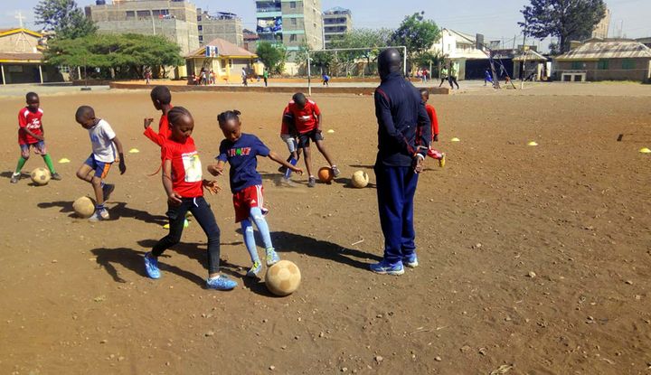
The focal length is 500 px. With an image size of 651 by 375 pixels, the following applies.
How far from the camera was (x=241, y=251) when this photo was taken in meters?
5.90

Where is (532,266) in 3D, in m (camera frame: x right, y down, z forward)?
(2.14, 0.81, 5.18)

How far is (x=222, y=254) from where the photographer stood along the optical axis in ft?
19.0

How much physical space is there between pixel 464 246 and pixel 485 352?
223 cm

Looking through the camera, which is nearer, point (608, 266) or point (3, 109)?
point (608, 266)

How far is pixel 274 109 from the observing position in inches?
928

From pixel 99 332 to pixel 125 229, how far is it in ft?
9.20

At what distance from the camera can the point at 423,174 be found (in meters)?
9.57

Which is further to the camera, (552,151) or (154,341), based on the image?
(552,151)

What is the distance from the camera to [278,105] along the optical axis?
86.8 feet

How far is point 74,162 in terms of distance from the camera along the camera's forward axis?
1143cm

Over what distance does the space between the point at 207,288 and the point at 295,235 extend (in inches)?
68.2

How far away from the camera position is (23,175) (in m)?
10.1

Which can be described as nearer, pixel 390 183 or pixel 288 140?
pixel 390 183

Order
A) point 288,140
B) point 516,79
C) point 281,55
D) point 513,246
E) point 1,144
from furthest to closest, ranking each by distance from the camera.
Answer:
1. point 281,55
2. point 516,79
3. point 1,144
4. point 288,140
5. point 513,246

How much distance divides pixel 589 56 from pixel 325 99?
41.8 metres

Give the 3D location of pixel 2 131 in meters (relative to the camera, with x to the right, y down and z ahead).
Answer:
(-10.93, -1.90, 16.94)

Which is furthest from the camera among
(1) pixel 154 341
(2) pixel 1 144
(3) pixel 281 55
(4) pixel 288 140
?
(3) pixel 281 55

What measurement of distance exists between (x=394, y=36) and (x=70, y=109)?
203 ft

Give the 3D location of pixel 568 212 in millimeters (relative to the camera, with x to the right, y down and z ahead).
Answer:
(3326, 347, 6863)

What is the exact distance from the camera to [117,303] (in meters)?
4.61

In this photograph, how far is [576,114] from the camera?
18.5m

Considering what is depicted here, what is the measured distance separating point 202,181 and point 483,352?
9.71 feet
